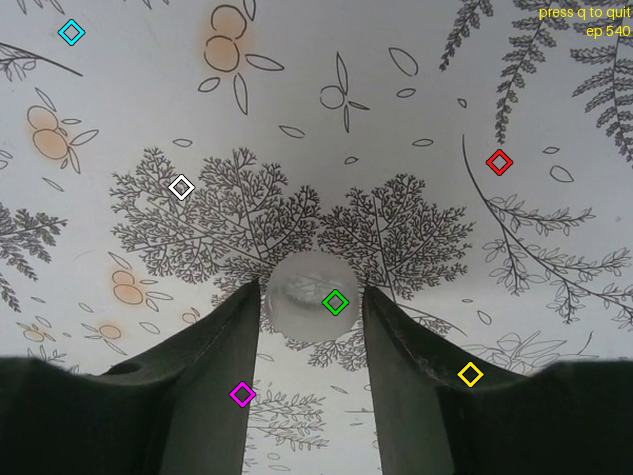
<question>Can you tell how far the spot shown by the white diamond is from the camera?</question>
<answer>132 mm</answer>
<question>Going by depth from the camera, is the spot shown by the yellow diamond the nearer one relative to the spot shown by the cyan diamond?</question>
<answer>Yes</answer>
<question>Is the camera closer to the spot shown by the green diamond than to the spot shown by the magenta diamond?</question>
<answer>No</answer>
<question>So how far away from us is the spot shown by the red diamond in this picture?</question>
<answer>123 mm</answer>
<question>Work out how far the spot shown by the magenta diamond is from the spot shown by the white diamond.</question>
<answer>66 mm</answer>
